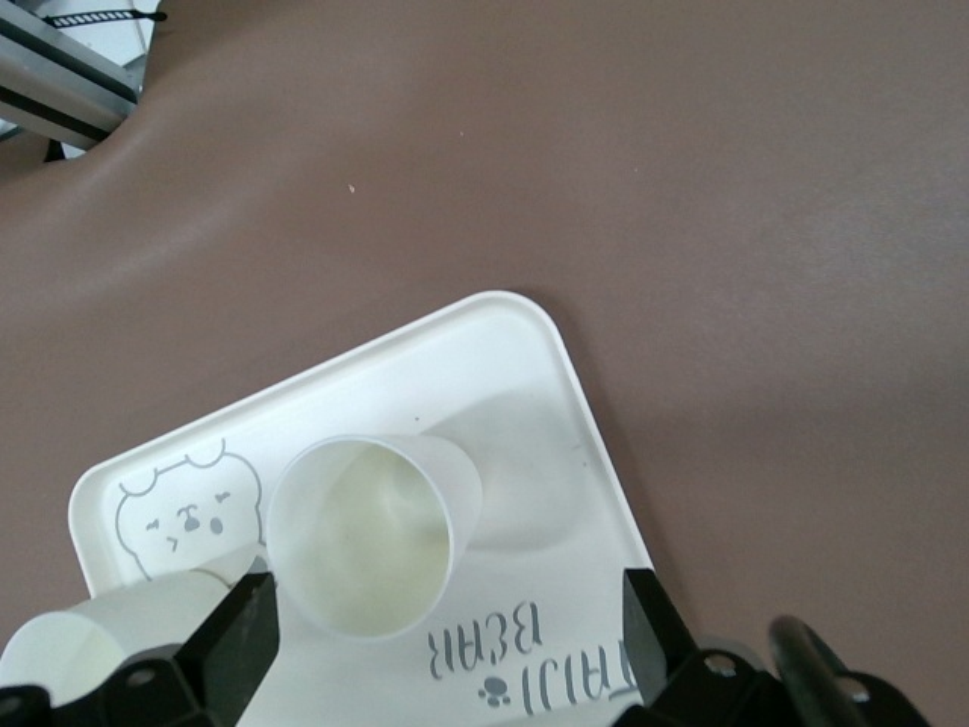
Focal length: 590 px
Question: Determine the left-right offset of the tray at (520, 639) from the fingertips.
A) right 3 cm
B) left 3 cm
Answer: A

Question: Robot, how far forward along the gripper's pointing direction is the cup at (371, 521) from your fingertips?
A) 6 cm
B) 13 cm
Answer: B

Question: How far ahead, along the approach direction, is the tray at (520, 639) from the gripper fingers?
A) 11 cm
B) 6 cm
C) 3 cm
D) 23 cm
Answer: A

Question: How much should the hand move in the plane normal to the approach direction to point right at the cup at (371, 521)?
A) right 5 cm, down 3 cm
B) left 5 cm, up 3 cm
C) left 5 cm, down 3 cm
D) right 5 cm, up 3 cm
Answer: C

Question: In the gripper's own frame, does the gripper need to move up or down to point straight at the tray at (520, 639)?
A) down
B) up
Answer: A

